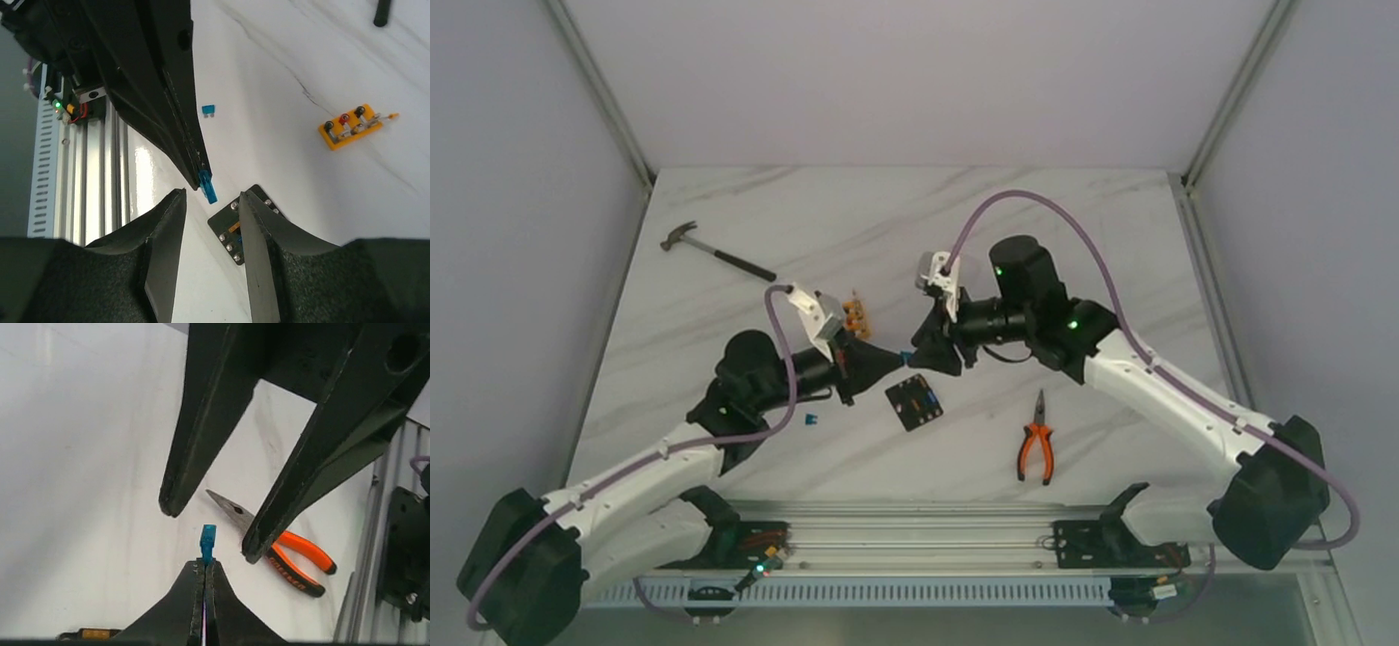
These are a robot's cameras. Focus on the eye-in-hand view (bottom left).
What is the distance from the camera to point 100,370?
56.5 cm

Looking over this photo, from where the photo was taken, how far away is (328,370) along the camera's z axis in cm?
16.3

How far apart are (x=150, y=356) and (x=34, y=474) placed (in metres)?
0.293

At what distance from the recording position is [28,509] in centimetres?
37.9

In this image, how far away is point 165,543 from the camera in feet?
1.309

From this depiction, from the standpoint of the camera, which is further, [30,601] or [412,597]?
[412,597]

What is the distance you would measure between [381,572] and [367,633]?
8.1 centimetres

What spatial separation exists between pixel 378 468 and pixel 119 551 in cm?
40.2

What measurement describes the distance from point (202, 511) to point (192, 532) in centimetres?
3.3

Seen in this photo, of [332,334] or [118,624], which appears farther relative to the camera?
[118,624]

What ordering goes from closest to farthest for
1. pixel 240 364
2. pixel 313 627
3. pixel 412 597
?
1. pixel 240 364
2. pixel 313 627
3. pixel 412 597

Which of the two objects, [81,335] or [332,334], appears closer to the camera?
[332,334]

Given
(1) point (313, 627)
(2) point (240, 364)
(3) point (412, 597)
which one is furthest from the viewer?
(3) point (412, 597)

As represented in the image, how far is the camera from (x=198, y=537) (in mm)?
416

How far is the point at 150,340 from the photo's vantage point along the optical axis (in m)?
0.656

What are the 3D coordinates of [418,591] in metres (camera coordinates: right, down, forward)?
(0.220, 0.115, 0.432)

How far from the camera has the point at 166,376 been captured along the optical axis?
599 mm

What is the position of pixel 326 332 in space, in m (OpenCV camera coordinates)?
(0.040, -0.053, 0.149)

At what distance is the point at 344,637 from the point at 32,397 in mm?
439

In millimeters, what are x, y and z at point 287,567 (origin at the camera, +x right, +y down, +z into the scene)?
(71, 82, 399)

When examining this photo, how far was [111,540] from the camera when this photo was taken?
0.383 m

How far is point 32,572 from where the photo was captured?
33.7cm

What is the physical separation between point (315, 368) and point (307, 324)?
1.9 centimetres
